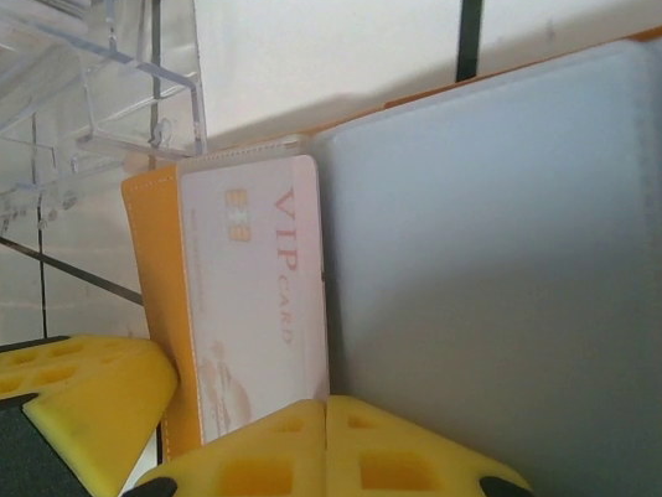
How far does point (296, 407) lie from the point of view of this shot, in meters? 0.085 m
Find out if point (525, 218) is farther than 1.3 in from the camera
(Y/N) Y
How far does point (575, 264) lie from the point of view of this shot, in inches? 2.4 in
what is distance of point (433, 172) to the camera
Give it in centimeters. 7.1 cm
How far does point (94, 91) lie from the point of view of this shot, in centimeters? 16.4 cm
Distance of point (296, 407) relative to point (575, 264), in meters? 0.050 m
